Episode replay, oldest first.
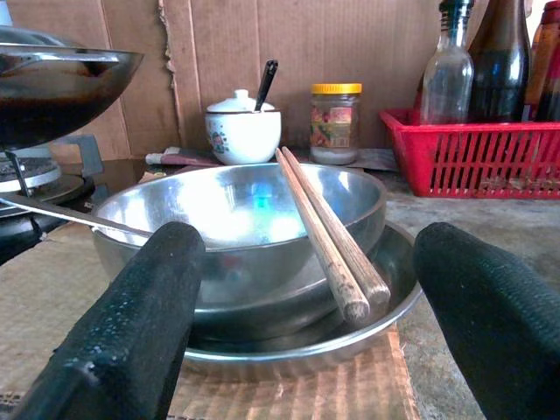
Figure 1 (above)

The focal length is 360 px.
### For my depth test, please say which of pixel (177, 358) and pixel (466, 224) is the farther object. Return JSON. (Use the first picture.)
{"answer": "pixel (466, 224)"}

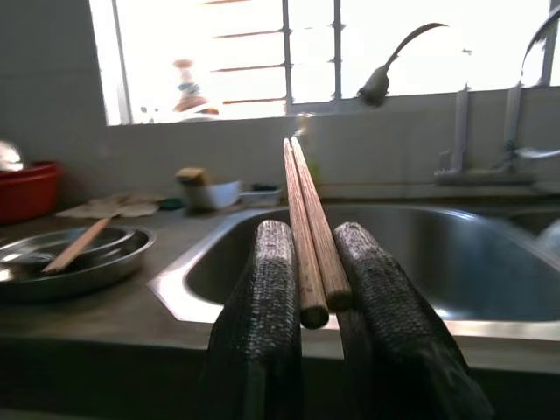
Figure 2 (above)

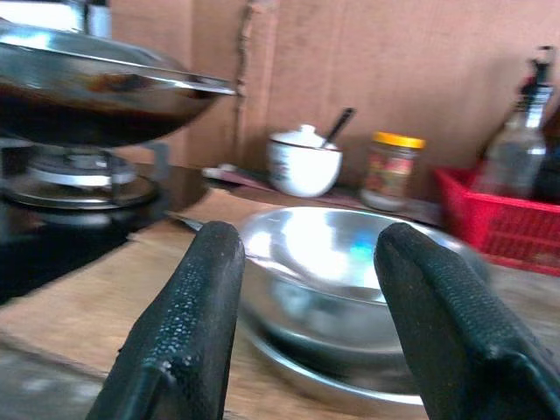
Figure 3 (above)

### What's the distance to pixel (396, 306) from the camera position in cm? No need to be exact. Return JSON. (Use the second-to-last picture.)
{"answer_cm": 6}

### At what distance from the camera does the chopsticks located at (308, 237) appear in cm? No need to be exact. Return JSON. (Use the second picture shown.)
{"answer_cm": 10}

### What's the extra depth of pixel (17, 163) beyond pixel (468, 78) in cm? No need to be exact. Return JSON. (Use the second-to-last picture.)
{"answer_cm": 14}

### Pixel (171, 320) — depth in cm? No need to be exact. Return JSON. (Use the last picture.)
{"answer_cm": 6}

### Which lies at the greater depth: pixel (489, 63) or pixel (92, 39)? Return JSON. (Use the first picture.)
{"answer": "pixel (92, 39)"}

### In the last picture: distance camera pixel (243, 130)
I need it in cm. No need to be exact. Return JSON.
{"answer_cm": 68}

